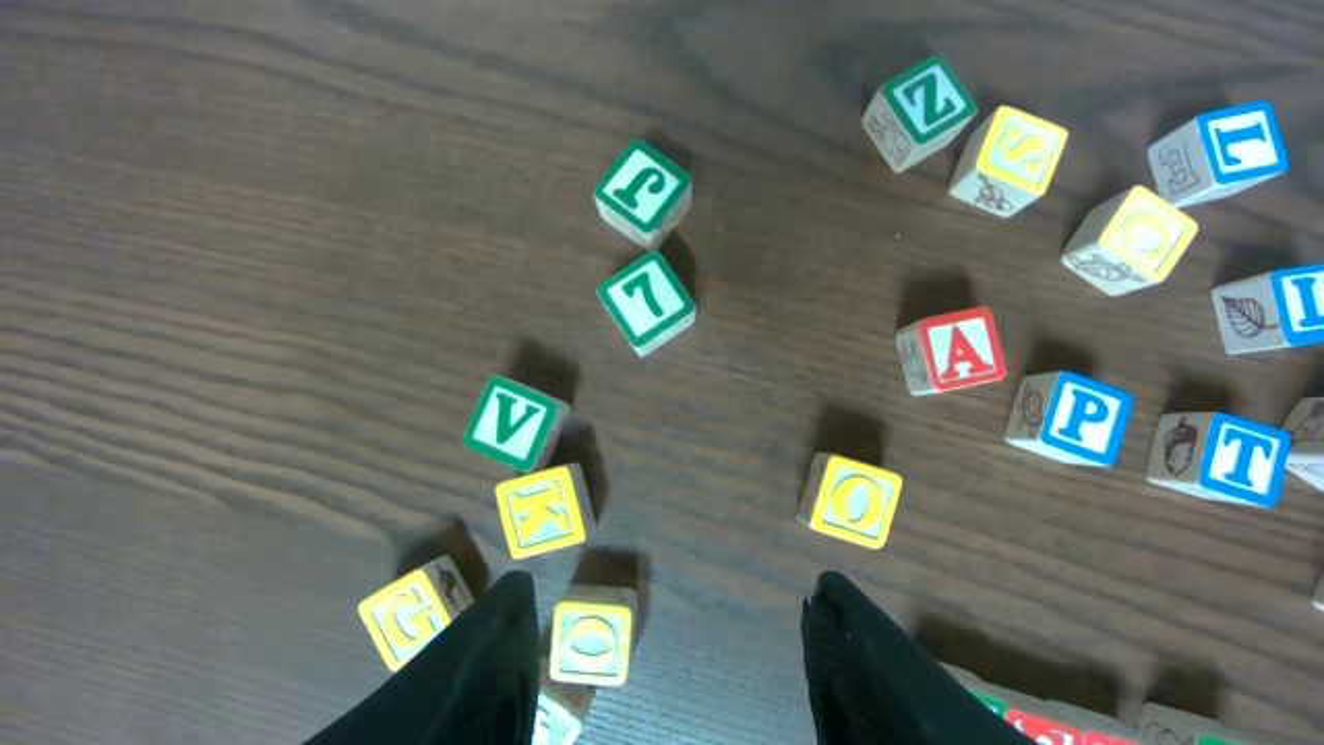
Suppose a hand passes sideways just in front of the lens, blocking the yellow-edged block located at [545, 505] earlier than the yellow block located at [1022, 145]. From which side, left or right, did it enter?
A: left B: right
Answer: A: left
In a horizontally flipped copy of this photo, is the yellow block located at [1022, 145] to the left or right of the yellow-edged block located at [545, 505]?
A: right B: left
Answer: B: left
